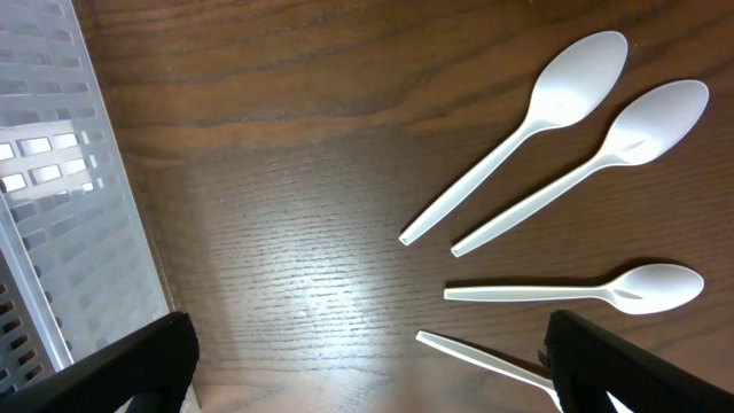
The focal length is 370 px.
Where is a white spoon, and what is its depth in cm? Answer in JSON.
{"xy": [577, 79], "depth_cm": 20.3}
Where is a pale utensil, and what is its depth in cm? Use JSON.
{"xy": [656, 287], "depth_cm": 23.9}
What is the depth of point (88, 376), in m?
0.061
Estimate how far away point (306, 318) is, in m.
0.265
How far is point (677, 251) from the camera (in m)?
0.234
